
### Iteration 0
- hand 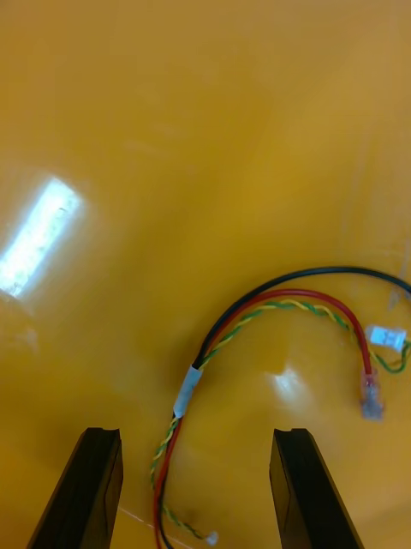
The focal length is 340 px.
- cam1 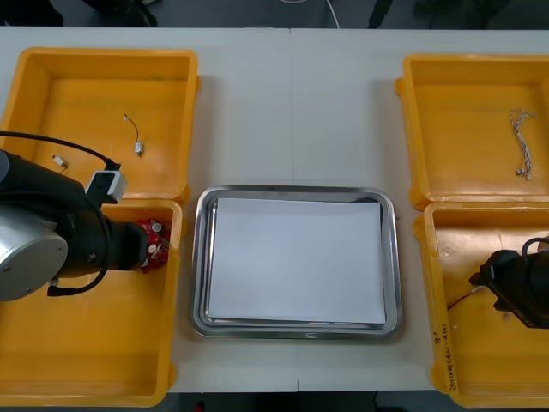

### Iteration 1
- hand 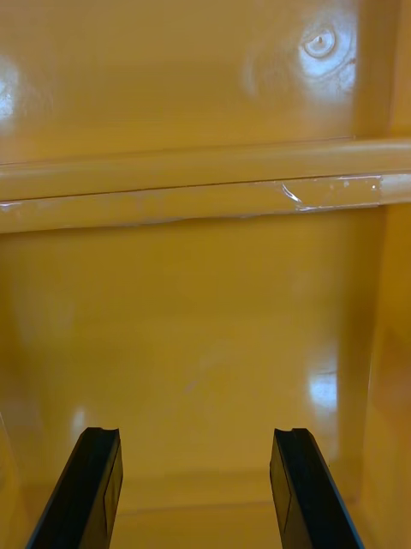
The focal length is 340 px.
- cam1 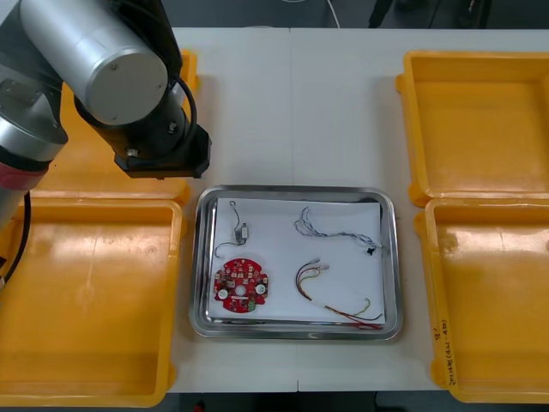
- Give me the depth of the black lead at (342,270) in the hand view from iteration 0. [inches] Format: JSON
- {"estimate_in": 3.8}
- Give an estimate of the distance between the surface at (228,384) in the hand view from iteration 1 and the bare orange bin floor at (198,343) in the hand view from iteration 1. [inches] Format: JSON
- {"estimate_in": 1.7}
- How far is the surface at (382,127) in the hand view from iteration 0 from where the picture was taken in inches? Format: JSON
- {"estimate_in": 3.2}
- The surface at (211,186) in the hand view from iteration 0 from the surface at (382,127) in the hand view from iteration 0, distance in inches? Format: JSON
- {"estimate_in": 1.7}
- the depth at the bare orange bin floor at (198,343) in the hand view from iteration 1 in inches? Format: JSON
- {"estimate_in": 10.1}
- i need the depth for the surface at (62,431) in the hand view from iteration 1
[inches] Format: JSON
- {"estimate_in": 11.0}
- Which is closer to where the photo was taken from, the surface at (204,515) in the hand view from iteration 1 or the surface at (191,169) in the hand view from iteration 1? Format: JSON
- {"estimate": "surface at (191,169) in the hand view from iteration 1"}
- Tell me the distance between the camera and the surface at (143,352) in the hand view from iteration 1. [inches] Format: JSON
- {"estimate_in": 10.2}
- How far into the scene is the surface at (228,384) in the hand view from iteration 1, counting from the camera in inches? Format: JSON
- {"estimate_in": 10.6}
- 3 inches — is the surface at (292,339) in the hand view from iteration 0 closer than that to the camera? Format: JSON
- {"estimate": false}
